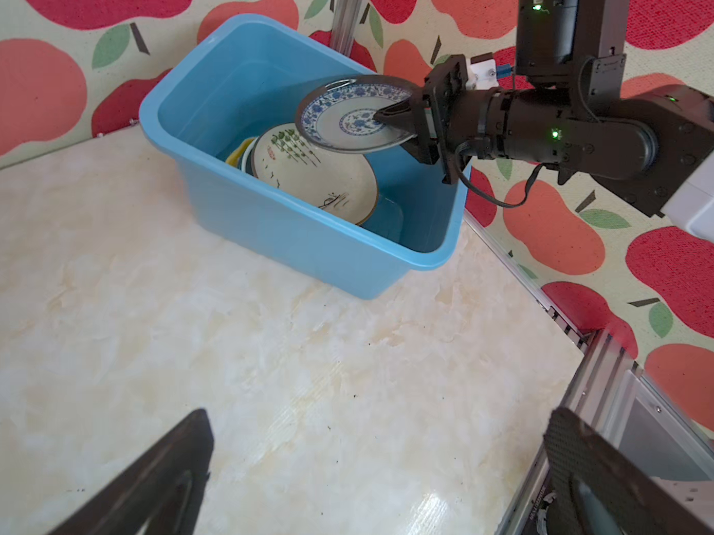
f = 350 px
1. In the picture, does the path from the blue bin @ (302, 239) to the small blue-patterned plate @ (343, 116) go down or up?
Up
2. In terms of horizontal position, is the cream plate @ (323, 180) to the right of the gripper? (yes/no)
No
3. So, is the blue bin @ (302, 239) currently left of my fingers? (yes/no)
Yes
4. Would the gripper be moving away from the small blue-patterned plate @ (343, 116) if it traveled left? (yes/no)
No
